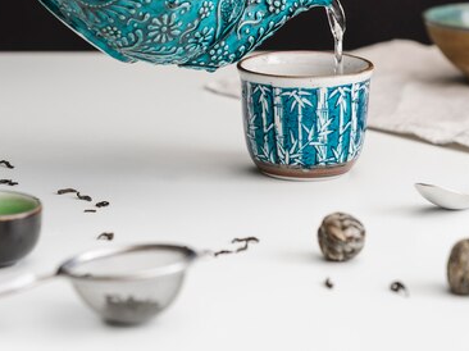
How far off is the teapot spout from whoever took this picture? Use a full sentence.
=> The teapot spout appears at a camera distance of 100.7 cm.
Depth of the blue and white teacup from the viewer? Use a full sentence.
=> The blue and white teacup has a depth from the camera of 100.3 cm.
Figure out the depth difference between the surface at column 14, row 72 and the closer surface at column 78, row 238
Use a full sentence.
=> Relative to the camera, the surface at column 14, row 72 is deeper than the surface at column 78, row 238 by 38.8 cm.
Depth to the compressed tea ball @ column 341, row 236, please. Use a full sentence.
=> The camera sees the compressed tea ball @ column 341, row 236 at a depth of 86.6 cm.
